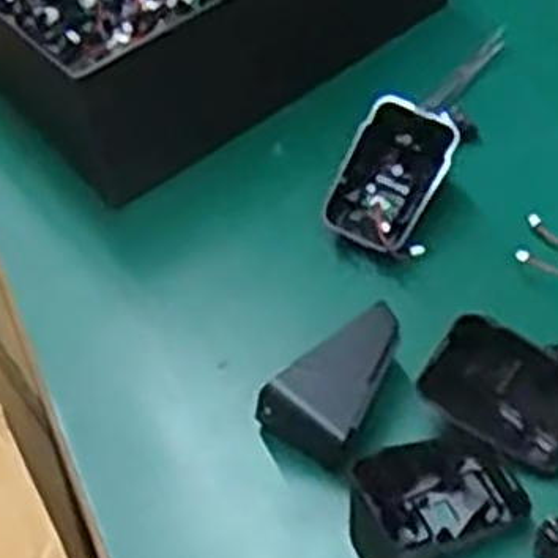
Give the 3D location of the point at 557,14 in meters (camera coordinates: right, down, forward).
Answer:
(0.146, -0.138, 0.590)

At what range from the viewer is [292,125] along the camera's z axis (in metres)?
0.600

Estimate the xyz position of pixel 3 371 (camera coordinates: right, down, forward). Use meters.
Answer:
(-0.116, 0.039, 0.475)

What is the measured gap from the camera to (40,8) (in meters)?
0.614

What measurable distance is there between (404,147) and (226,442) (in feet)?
0.546

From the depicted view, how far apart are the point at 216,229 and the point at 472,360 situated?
161 millimetres

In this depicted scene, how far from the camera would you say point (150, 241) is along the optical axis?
57.8 cm

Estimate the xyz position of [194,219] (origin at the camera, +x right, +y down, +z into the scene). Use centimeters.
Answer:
(-4.3, -3.0, 57.3)

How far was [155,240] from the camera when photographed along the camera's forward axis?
57.6 centimetres

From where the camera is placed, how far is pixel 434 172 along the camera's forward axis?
1.734 feet

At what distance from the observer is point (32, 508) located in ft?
1.538

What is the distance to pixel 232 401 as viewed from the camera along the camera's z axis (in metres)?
0.508

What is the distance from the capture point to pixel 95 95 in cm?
60.9

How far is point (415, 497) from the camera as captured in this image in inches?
18.09
